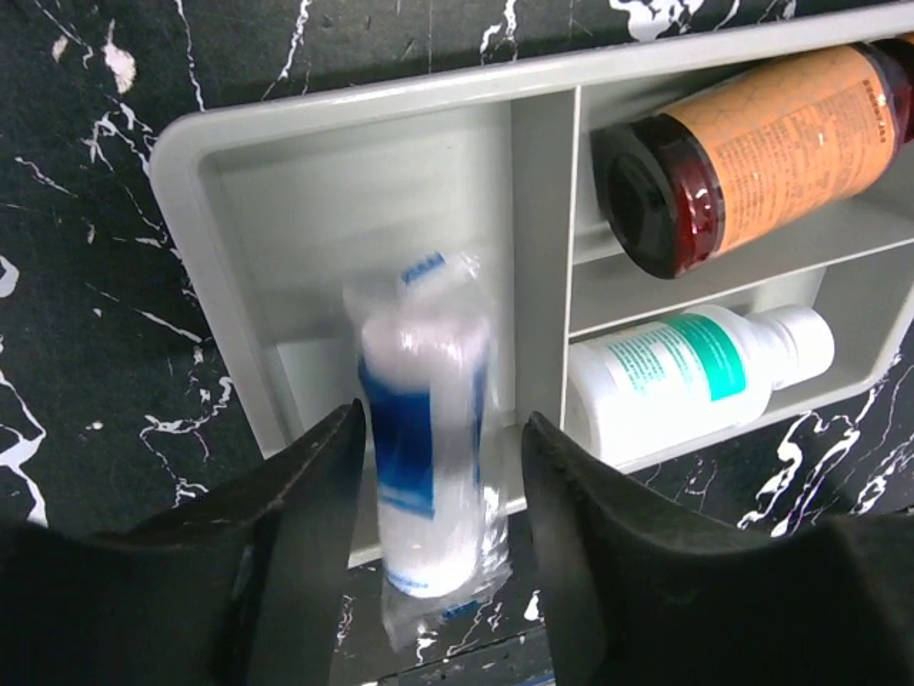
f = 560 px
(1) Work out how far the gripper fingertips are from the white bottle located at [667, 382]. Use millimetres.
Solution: 77
